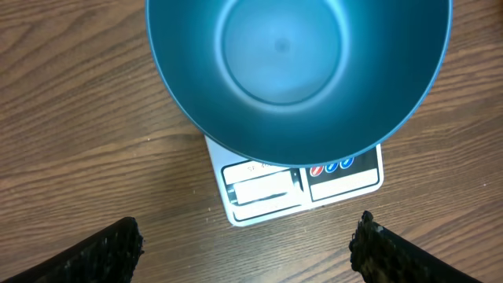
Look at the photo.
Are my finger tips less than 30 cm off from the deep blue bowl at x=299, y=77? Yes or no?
Yes.

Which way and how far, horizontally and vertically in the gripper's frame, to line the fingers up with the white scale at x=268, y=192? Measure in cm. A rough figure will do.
1 cm right; 7 cm down.

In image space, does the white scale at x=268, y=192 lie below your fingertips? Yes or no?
No.

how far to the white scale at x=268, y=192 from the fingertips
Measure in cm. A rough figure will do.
14 cm.

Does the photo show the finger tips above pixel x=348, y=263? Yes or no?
Yes.

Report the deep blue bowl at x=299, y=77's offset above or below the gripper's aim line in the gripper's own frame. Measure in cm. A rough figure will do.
3 cm up.

